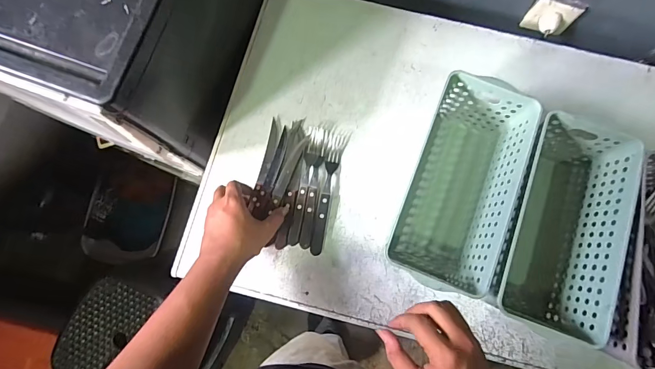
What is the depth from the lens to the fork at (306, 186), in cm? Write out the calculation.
Edges: (318, 127), (298, 243)
Real size parallel to the image plane: about 18.7 cm
Size in pixels = sqrt((318 - 298)^2 + (243 - 127)^2) = 118 px
Focal length: about 370 px
Distance = focal length * real size / size in pixels = 370 * 18.7 / 118 = 58.6 cm
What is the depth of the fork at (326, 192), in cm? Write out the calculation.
Edges: (334, 133), (316, 256)
Real size parallel to the image plane: about 19.6 cm
Size in pixels = sqrt((334 - 316)^2 + (256 - 133)^2) = 124 px
Distance = focal length * real size / size in pixels = 370 * 19.6 / 124 = 58.5 cm
